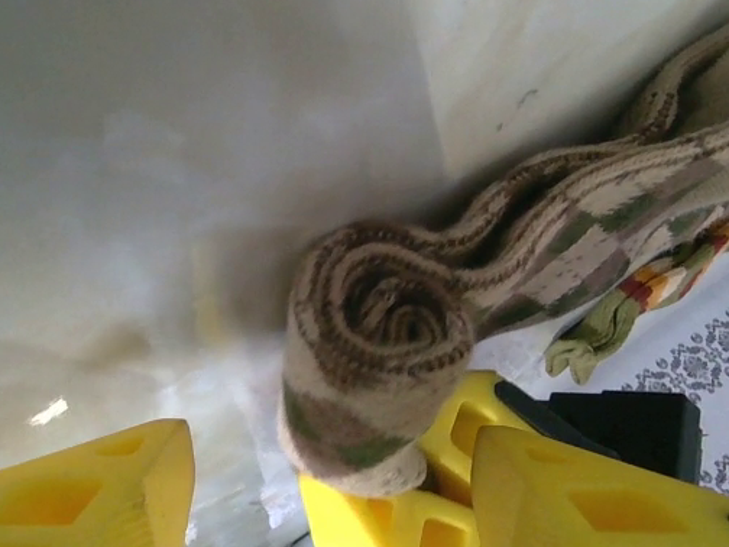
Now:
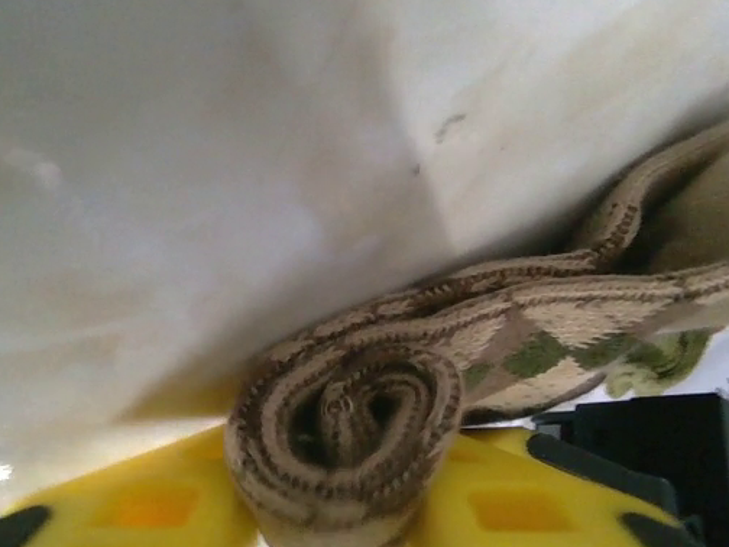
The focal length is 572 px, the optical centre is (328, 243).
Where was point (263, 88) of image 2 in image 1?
[453, 56]
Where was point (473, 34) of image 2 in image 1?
[558, 35]
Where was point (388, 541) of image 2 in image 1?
on the gripper
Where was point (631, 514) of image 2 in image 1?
on the gripper
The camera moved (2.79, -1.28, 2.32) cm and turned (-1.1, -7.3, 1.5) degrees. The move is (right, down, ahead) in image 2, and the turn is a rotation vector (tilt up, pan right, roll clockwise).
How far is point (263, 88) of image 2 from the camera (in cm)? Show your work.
Match in image 1: (453, 56)
Lens distortion: small
Without the rotation = (453, 56) rotated by (1.1, 7.3, -1.5) degrees = (528, 32)
Disparity in x = 528 - 263 = 265 px
Pixels from centre = 528 - 328 = 200 px
Depth = (focal length * move right - pixels from centre * move ahead) / disparity = (572 * 2.79 - 200 * 2.32) / 265 = (1595.88 - 464) / 265 = 1131.88 / 265 = 4.3 cm
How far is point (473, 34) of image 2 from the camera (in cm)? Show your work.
Match in image 1: (558, 35)
Lens distortion: small
Without the rotation = (558, 35) rotated by (1.1, 7.3, -1.5) degrees = (644, 2)
Disparity in x = 644 - 473 = 171 px
Pixels from centre = 644 - 328 = 316 px
Depth = (focal length * move right - pixels from centre * move ahead) / disparity = (572 * 2.79 - 316 * 2.32) / 171 = (1595.88 - 733.12) / 171 = 862.76 / 171 = 5.0 cm
